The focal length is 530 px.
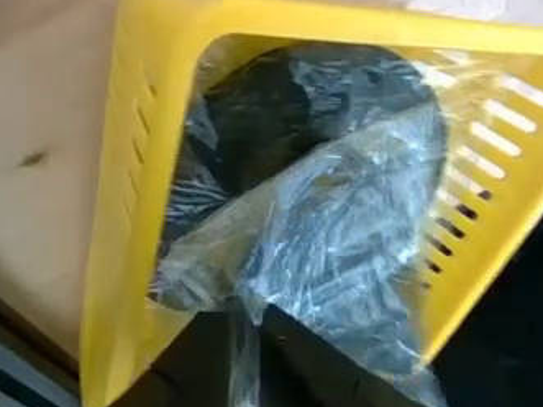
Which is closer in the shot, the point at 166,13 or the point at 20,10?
the point at 166,13

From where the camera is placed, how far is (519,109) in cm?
16.1

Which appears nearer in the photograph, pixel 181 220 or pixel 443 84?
pixel 181 220

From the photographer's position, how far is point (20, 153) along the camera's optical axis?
5.30 inches

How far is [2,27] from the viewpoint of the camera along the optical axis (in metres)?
0.113

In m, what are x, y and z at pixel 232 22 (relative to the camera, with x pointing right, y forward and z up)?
(-0.007, 0.086, 0.029)

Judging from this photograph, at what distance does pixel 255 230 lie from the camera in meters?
0.114

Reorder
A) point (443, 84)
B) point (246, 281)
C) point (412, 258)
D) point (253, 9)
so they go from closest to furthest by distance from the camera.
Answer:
point (253, 9) → point (246, 281) → point (412, 258) → point (443, 84)

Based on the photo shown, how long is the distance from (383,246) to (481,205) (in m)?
0.054

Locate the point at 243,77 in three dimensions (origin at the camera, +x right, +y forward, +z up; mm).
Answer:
(-7, 127, 29)

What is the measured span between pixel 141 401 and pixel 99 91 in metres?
0.095

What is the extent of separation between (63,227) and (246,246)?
0.074 meters

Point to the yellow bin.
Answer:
[118,224]

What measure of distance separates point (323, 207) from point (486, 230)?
0.239 feet

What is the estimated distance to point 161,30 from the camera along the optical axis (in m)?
0.091

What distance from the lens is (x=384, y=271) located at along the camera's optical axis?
13.5 cm

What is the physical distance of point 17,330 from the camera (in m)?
0.167

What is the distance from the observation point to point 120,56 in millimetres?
122
